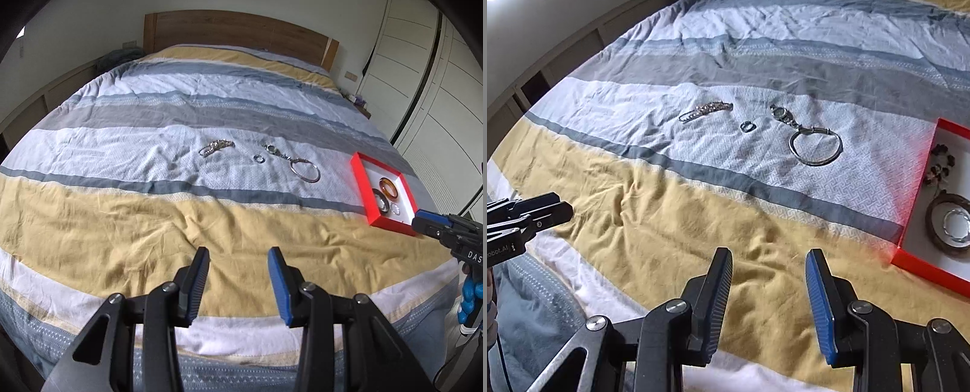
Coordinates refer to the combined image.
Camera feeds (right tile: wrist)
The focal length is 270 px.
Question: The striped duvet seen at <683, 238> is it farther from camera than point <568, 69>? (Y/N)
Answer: N.

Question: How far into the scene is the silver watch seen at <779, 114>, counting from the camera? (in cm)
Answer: 39.0 centimeters.

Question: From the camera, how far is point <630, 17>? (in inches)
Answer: 56.7 inches.

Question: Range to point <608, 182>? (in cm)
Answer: 39.7 centimeters.

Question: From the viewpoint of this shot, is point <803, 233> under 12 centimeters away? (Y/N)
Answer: N.

